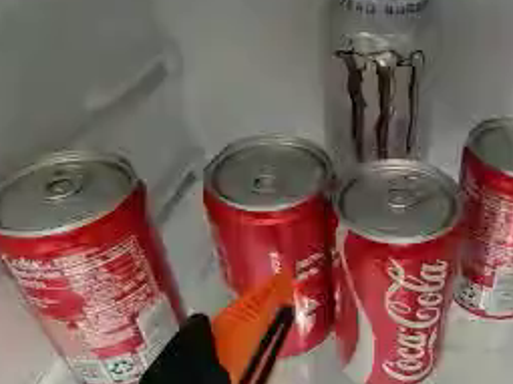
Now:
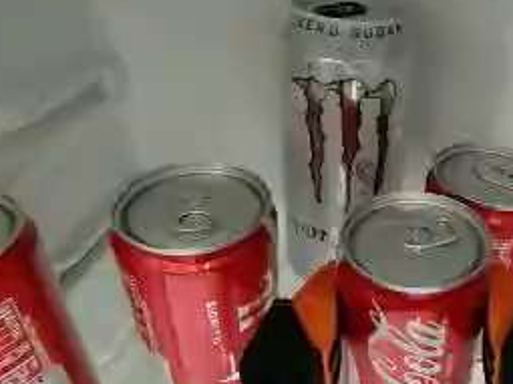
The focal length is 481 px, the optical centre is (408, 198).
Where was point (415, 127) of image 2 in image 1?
[442, 91]
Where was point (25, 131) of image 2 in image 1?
[109, 107]
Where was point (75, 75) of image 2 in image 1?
[143, 58]
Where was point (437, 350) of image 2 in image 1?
moved
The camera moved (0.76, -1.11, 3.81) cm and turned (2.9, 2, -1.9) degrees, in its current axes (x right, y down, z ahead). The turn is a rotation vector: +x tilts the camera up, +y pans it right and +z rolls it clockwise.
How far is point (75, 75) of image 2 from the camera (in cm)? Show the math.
In image 1: (143, 58)
Lens distortion: small
Corrected for the turn = (143, 58) rotated by (-2.9, -2, 1.9) degrees = (129, 73)
Disparity in x = 129 - 75 = 54 px
Pixels from centre = 129 - 408 = -279 px
Depth = (focal length * move right - pixels from centre * move ahead) / disparity = (481 * 0.76 - (-279) * 3.81) / 54 = (365.56 - (-1062.99)) / 54 = 1428.55 / 54 = 26.5 cm
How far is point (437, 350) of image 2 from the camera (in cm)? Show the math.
In image 1: it moved, so can't triangulate
Depth ~ 14.8 cm
